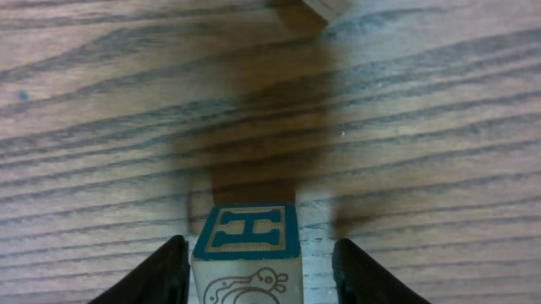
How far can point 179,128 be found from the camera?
0.298ft

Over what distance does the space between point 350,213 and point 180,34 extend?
0.268 feet

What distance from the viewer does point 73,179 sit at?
99mm

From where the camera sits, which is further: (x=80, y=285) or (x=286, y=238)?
(x=80, y=285)

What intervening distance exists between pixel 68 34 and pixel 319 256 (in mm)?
113

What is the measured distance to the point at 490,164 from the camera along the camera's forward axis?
90 mm

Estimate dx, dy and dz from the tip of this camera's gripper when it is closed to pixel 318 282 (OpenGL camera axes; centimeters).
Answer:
(2.0, -1.8, -1.5)

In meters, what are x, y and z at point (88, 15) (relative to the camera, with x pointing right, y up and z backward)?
(-0.053, 0.040, -0.080)

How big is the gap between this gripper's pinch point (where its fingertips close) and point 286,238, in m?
0.019

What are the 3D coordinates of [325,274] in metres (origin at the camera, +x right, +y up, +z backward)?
(0.023, -0.049, -0.108)

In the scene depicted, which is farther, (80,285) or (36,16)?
(80,285)

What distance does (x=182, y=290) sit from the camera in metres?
0.087

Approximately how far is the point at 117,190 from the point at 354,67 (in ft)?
0.302

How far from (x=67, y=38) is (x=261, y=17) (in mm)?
60

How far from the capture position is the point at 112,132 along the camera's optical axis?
92 millimetres

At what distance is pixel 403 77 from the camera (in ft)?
0.269

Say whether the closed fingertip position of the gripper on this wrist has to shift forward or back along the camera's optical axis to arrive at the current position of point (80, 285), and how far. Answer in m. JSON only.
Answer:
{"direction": "forward", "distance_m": 0.022}

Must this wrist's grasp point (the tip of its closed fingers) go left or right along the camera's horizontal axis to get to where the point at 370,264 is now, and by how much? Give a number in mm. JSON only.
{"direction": "right", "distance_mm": 28}

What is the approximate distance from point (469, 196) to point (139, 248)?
0.124m

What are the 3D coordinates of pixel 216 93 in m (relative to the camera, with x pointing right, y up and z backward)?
(-0.016, 0.018, -0.086)

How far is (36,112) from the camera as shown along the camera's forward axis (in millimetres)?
91

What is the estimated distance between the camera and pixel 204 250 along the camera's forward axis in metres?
0.076

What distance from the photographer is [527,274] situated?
10.4 cm

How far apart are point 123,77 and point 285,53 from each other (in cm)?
5.1

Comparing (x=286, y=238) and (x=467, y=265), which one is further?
(x=467, y=265)
